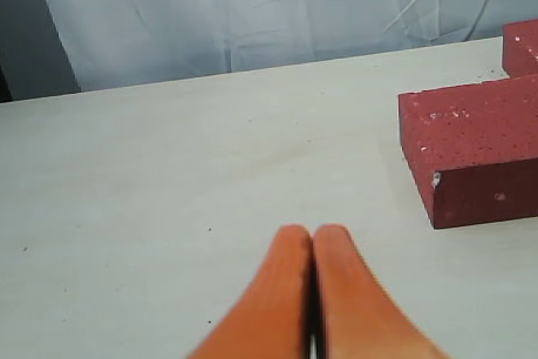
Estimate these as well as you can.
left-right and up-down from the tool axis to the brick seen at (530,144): Right by 0.153 metres and down by 0.086 metres
